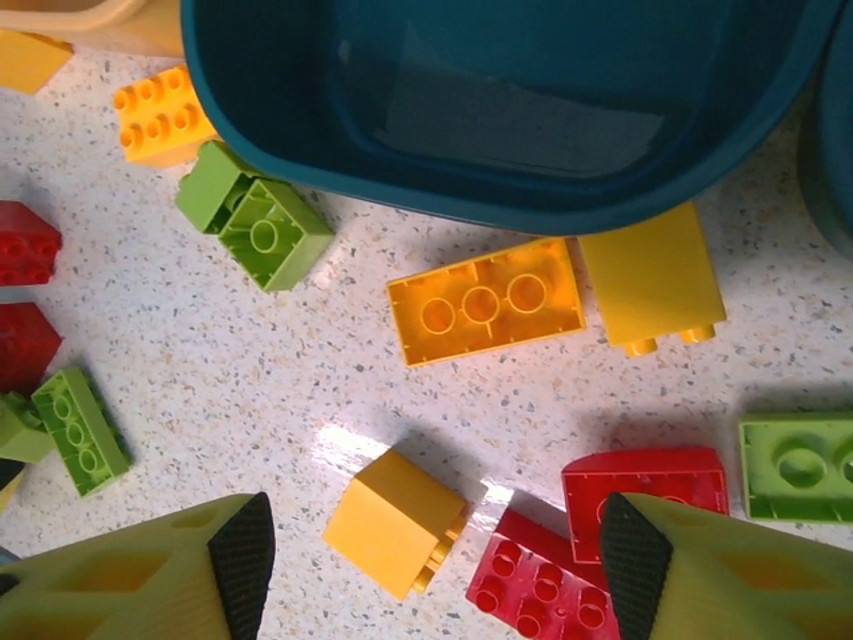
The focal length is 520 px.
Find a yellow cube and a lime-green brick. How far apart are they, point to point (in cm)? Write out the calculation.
Yellow cube: pixel (397, 520), depth ≈ 18.5 cm
Lime-green brick: pixel (273, 234), depth ≈ 21.0 cm
Offset in the image plane ≈ 11.8 cm
Depth offset = 21.0 - 18.5 = 2.5 cm
Straight-line distance = √(offset in the image plane² + depth offset²) = √(11.8² + 2.5²) = 12.1 cm
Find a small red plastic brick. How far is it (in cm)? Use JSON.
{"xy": [528, 583], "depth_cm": 18.3}
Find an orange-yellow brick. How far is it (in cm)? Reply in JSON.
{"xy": [164, 126], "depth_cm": 21.7}
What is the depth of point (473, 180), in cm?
18.5
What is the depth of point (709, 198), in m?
0.17
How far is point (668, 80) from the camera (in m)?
0.16
